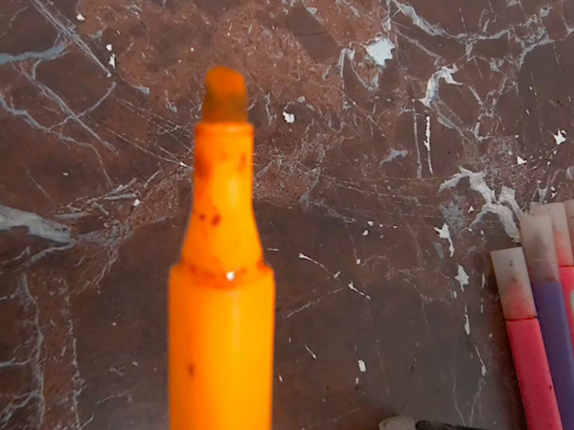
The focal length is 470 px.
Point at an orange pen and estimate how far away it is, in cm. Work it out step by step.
Location: (219, 290)
Edge pixels: (169, 347), (273, 348)
Apparent span = √((273 - 169)² + (348 - 347)²) = 104 px
Actual span ≈ 1.4 cm
Depth = focal length × actual span / apparent span = 470 × 1.4 / 104 = 6.3 cm
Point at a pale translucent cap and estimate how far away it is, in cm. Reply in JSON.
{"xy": [511, 270], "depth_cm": 25.6}
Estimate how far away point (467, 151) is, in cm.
27.6
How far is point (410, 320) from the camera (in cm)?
23.3
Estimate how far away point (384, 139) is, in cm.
24.9
